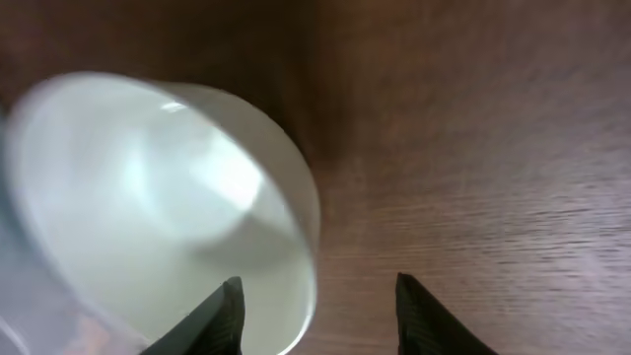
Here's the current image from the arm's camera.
**Question:** Please find the distance between the white bowl at (x=157, y=197) and the gripper's fingertips. Reply in plain English.
**Answer:** Straight-line range from the fingertips to the white bowl at (x=157, y=197): 10.2 cm.

